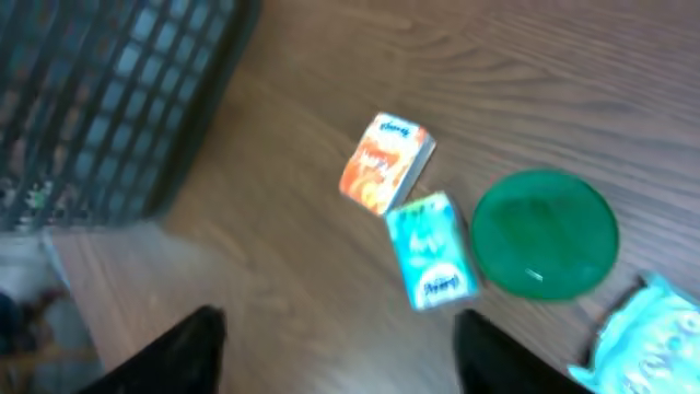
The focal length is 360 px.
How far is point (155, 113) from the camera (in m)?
0.373
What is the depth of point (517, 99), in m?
0.270
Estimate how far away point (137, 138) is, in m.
0.369
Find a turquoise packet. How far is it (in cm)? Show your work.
Pixel: (427, 229)
Edge pixels: (417, 201), (447, 301)
Size in the image = sqrt((447 - 417)**2 + (301 - 201)**2) = 104 px
Actual size ~ 7.4 cm
Depth = focal length * actual size / size in the image = 360 * 7.4 / 104 = 25.6 cm
